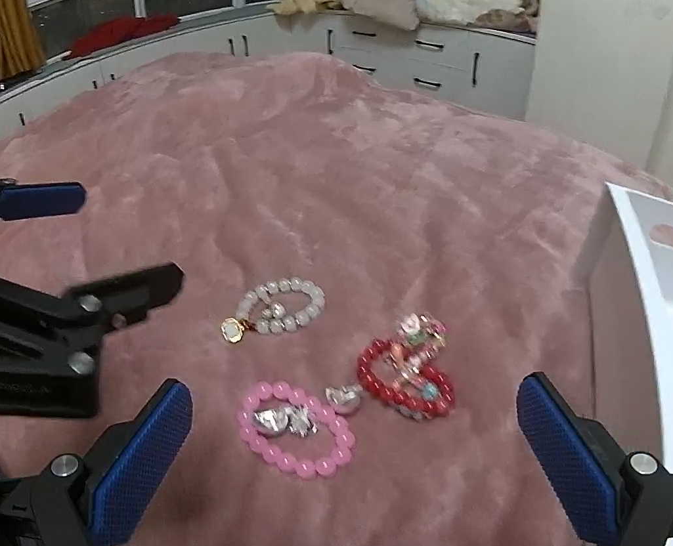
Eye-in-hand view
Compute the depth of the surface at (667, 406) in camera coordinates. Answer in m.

0.12 metres

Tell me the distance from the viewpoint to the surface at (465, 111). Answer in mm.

613 millimetres

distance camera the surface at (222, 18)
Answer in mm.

1776 millimetres

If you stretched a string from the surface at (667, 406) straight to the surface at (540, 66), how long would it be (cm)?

106 centimetres

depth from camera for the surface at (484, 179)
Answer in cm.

43 centimetres

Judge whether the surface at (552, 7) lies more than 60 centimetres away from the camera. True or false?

true

